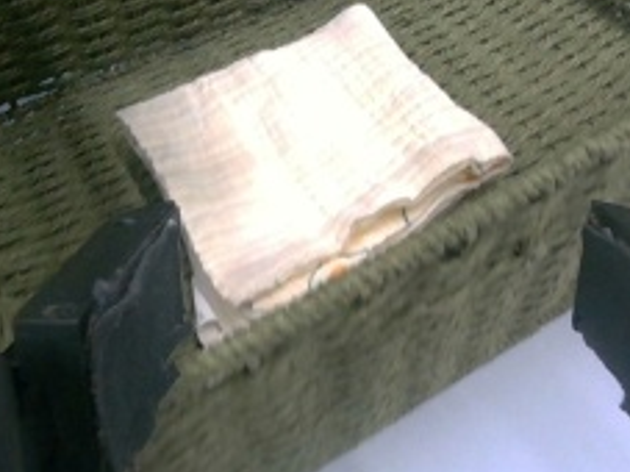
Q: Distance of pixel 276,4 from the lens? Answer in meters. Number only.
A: 0.373
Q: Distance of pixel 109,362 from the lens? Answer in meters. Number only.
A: 0.071
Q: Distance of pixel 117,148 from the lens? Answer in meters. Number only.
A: 0.319
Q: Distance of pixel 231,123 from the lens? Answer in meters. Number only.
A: 0.289
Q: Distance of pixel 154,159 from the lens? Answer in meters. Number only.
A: 0.275
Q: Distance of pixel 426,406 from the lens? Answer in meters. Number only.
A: 0.231
